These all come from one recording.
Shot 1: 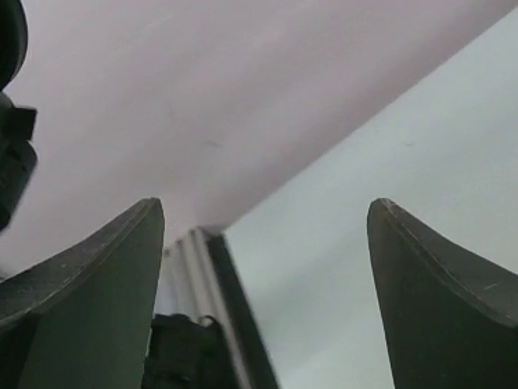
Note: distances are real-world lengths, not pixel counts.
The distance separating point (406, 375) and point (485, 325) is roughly 0.046 metres.
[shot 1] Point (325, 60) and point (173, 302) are 0.460 metres apart.
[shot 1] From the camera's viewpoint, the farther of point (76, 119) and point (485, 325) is point (76, 119).
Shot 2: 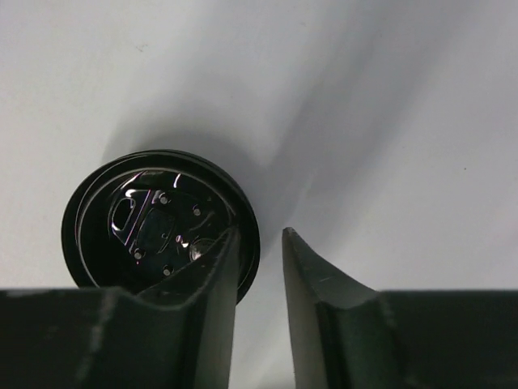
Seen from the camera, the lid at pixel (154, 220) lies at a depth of 0.157 metres.
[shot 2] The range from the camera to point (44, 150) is 0.171 metres.
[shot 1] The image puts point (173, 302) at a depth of 0.891 metres.
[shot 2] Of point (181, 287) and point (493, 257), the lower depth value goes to point (181, 287).
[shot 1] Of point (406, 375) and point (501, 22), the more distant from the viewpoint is point (501, 22).
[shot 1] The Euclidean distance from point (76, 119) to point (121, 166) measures 0.107 metres.
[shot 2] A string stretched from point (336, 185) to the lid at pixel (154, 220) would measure 0.092 metres.
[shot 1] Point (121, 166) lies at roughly 0.865 metres from the camera.
